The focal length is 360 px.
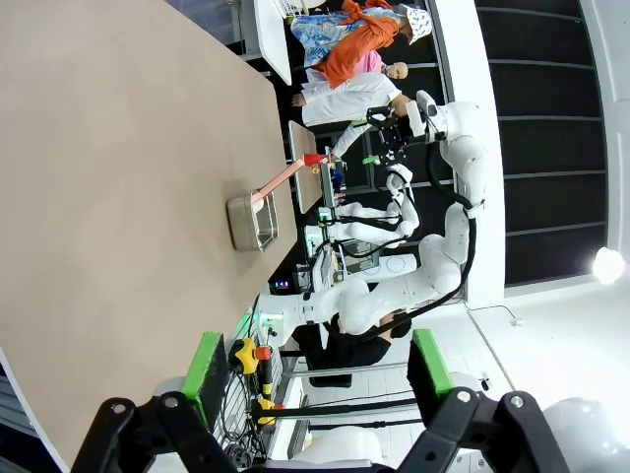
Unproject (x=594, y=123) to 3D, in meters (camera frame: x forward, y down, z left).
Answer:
(4.088, -1.820, -4.308)

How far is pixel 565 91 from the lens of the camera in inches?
158.01

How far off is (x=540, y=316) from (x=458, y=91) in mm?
3258

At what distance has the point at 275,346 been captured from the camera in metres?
1.24

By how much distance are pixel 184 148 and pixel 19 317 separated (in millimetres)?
384

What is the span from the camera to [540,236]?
462.3 centimetres

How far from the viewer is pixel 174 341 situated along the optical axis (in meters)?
0.44

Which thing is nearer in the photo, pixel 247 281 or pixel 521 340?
pixel 247 281

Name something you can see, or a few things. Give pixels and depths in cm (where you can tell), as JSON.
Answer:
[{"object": "pan", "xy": [254, 219]}, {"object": "table", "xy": [119, 196], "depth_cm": 36.2}]

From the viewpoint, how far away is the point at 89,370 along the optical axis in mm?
276

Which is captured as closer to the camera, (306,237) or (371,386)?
(306,237)

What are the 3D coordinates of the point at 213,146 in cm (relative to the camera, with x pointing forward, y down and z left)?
(64.9, -18.2, 19.3)

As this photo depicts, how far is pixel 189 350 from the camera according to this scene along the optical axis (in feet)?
1.55

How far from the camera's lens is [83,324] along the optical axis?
280 millimetres

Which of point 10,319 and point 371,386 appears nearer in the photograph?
point 10,319

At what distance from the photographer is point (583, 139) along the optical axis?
4.17 m

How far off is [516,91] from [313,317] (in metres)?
4.67

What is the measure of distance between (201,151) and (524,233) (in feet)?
17.04
